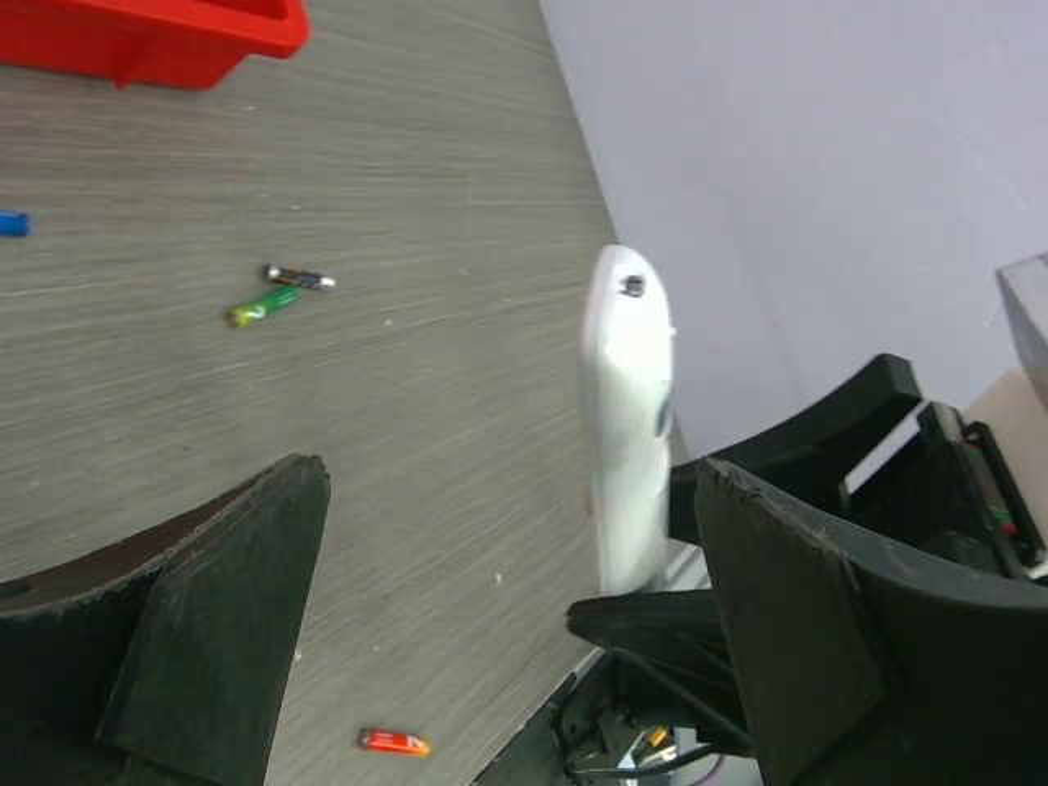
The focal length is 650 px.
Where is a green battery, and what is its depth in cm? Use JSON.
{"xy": [282, 295], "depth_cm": 36.1}
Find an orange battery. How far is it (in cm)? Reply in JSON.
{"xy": [380, 740], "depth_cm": 34.5}
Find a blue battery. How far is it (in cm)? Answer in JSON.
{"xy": [12, 221], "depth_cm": 26.8}
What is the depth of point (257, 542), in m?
0.11
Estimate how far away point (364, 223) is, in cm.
43.4
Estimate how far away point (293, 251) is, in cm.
38.5
